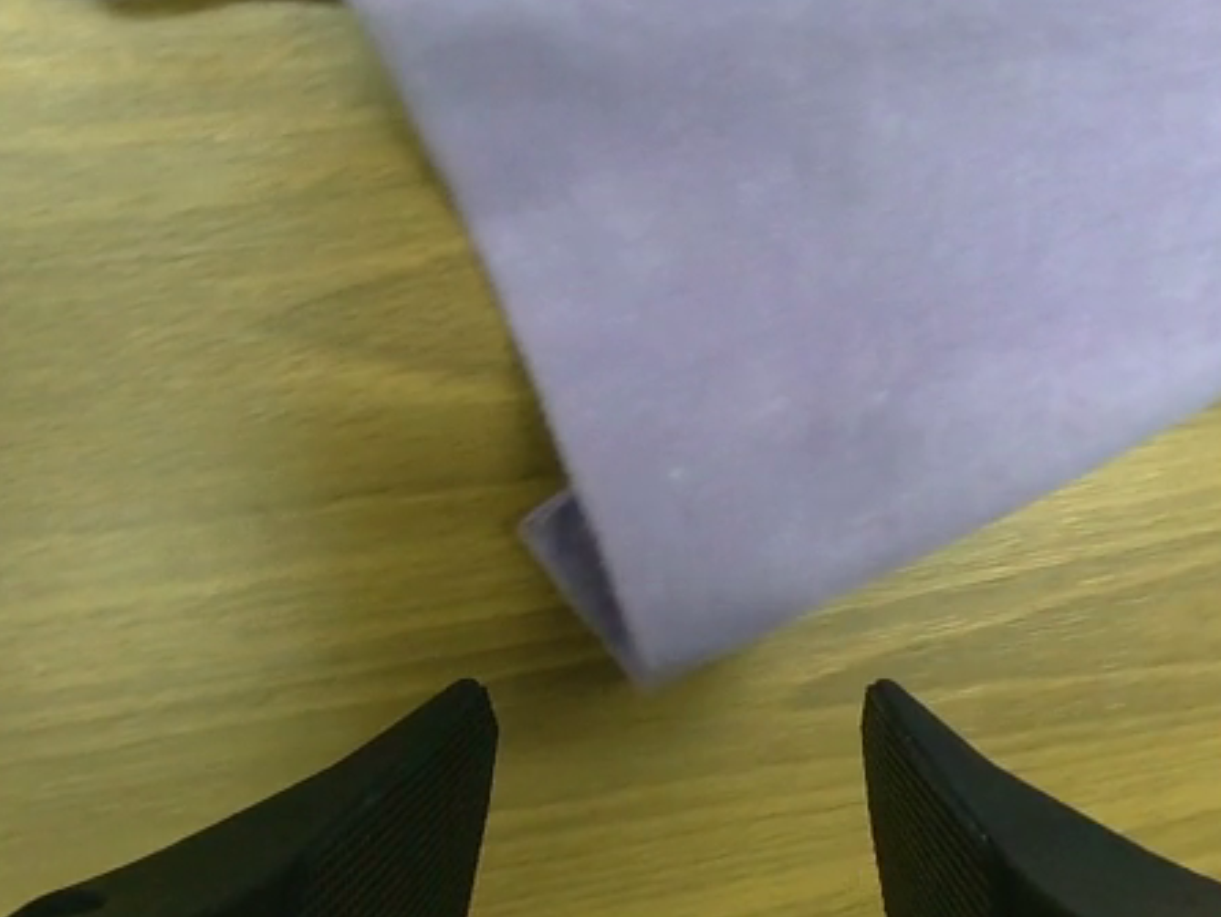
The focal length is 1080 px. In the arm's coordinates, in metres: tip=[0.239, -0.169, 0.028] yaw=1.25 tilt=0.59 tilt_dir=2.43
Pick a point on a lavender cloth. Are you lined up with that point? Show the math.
Lavender cloth: pixel (877, 212)
Where the gripper would land: (650, 643)
Error right in the image ≈ 0.034 m
Error up in the image ≈ 0.063 m
Image right, in the arm's axes = (cos(yaw), sin(yaw)) = (cos(1.25), sin(1.25)) = (0.315, 0.949)
Image up, in the arm's axes = (-sin(yaw), cos(yaw)) = (-0.949, 0.315)
Move = error right × image right + error up × image up = 0.034 × (0.315, 0.949) + 0.063 × (-0.949, 0.315) = (-0.049, 0.052) m
Target = tip + move = (0.239, -0.169) + (-0.049, 0.052) = (0.190, -0.117) m
Length of the move = √((-0.049)² + 0.052²) = 0.071 m
Lined up (within 0.02 m)? 0.071 ≥ 0.02, so no
